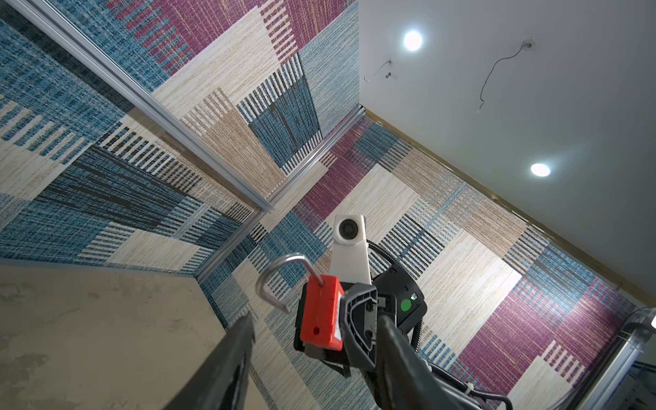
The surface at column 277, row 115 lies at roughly 0.696m from the camera.
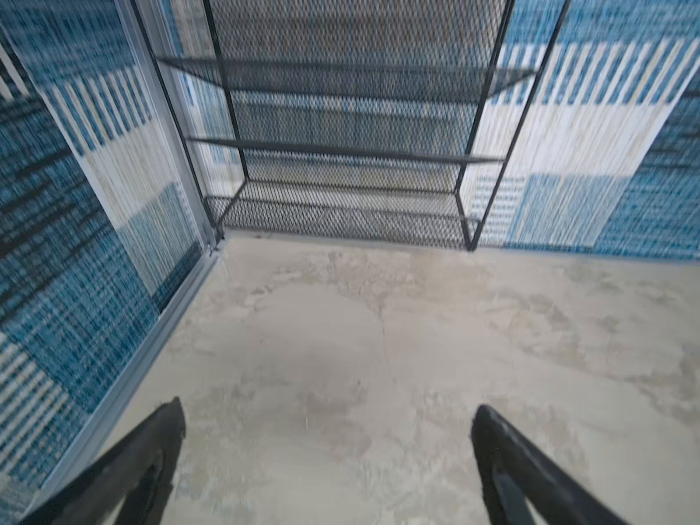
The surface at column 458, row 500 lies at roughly 0.247m from the camera.
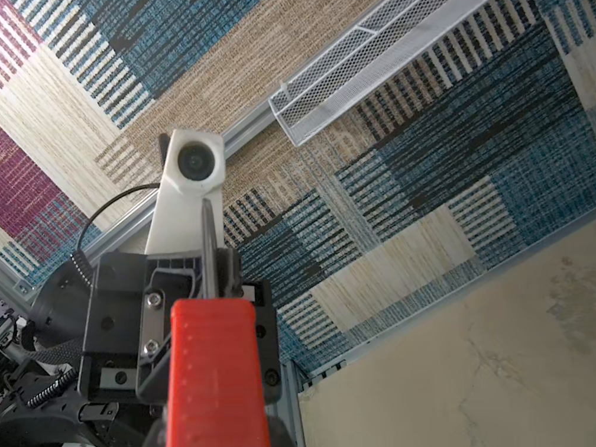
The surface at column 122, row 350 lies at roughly 0.193m from the camera.
